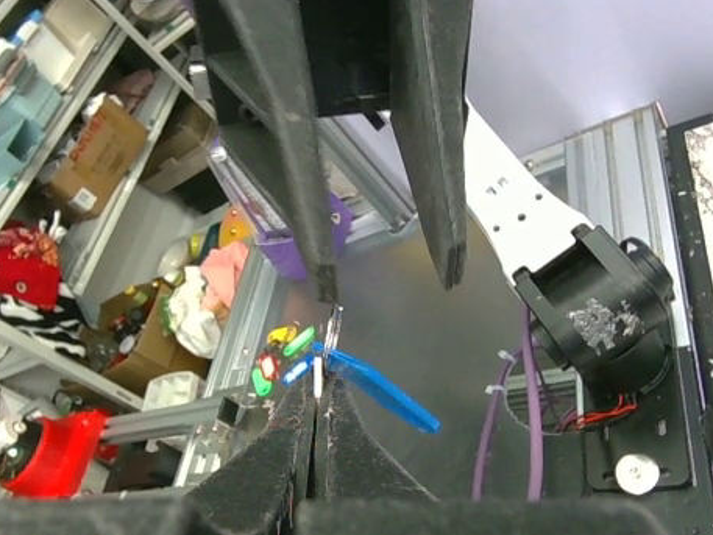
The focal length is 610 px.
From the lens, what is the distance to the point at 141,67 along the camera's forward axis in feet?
8.484

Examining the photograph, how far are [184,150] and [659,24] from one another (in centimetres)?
230.6

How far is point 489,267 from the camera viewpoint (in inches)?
25.26

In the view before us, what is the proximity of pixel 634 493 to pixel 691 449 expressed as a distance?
1.96 inches

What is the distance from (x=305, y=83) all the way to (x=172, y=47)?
259.0 cm

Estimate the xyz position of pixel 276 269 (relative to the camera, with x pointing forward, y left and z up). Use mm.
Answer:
(845, 110, -3)

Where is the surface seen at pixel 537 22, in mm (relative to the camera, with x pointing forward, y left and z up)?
(587, -168, 227)

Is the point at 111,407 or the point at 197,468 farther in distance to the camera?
the point at 111,407

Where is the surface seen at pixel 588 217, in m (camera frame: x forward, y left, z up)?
(0.601, -0.225, 0.048)

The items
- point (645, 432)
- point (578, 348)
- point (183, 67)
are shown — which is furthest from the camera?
point (183, 67)

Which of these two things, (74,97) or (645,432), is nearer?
(645,432)

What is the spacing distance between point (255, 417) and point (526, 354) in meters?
0.401

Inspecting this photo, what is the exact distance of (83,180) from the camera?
2.087m

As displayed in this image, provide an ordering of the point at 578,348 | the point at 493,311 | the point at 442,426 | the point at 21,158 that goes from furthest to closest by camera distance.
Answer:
the point at 21,158 → the point at 493,311 → the point at 442,426 → the point at 578,348

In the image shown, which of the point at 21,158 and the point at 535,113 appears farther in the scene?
the point at 21,158

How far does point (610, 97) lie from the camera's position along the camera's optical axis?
63.9cm

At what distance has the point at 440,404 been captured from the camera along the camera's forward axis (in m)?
0.573

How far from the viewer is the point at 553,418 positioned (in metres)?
0.495

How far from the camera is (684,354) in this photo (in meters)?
0.461

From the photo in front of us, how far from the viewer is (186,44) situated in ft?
8.142

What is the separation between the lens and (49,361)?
182.0 centimetres

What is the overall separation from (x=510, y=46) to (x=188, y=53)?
2166 millimetres

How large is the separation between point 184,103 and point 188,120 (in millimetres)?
86
